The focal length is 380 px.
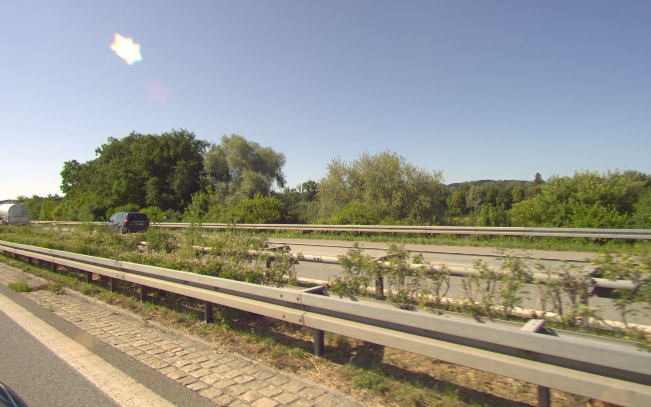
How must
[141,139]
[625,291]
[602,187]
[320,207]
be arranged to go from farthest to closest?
1. [141,139]
2. [320,207]
3. [602,187]
4. [625,291]

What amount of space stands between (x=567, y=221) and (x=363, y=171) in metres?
18.4

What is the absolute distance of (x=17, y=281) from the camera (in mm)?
9522

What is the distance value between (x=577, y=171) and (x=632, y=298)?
2113 centimetres

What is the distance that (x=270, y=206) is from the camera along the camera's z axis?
3231cm

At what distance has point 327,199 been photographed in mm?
40854

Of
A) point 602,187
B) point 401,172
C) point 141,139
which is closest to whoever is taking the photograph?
point 602,187

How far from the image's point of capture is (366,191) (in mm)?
35688

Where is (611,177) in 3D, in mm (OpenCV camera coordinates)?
(14798, -1317, 20182)

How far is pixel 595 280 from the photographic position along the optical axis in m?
2.89

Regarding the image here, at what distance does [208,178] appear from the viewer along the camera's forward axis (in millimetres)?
55424

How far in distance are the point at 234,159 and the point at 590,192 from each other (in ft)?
146

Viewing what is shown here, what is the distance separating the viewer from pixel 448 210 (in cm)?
3522

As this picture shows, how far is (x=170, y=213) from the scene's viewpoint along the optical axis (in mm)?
44076

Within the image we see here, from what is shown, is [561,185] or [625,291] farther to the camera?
[561,185]

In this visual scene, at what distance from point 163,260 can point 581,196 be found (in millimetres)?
19859

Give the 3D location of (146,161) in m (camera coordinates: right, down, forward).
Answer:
(-26.41, -5.96, 56.20)

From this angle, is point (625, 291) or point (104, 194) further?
point (104, 194)

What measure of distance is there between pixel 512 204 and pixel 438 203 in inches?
428

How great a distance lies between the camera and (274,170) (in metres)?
57.8

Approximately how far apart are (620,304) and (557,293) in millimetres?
391

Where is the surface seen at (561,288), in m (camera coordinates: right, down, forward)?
(1.87, 0.66, 3.08)
